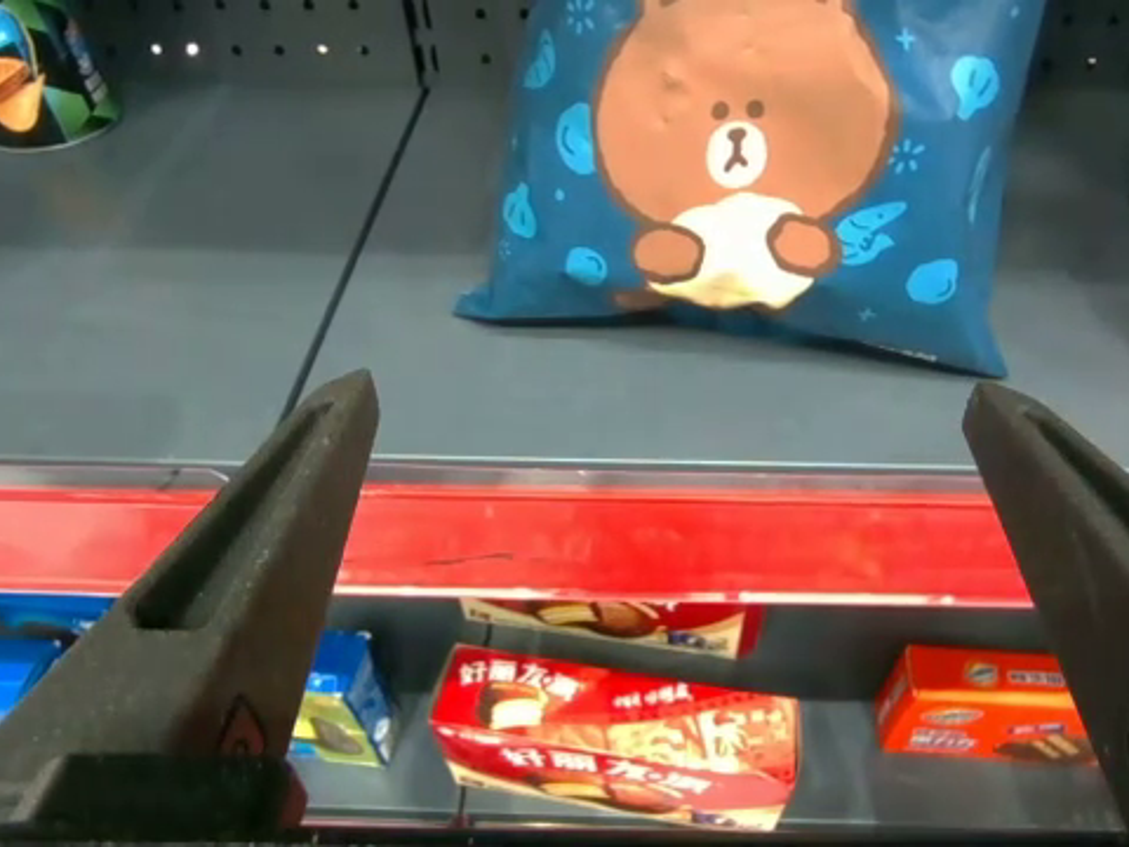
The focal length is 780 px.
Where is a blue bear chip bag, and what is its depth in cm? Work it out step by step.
Location: (744, 142)
Edge pixels: (514, 133), (1002, 186)
Size in pixels = √((1002 - 514)² + (186 - 133)²) = 491 px
True size ≈ 16.0 cm
Distance = focal length × true size / size in pixels = 780 × 16.0 / 491 = 25.4 cm
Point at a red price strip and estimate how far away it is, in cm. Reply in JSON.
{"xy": [650, 542], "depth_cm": 27.3}
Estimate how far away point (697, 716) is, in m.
0.528
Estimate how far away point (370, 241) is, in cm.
35.6
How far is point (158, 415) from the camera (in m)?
0.286
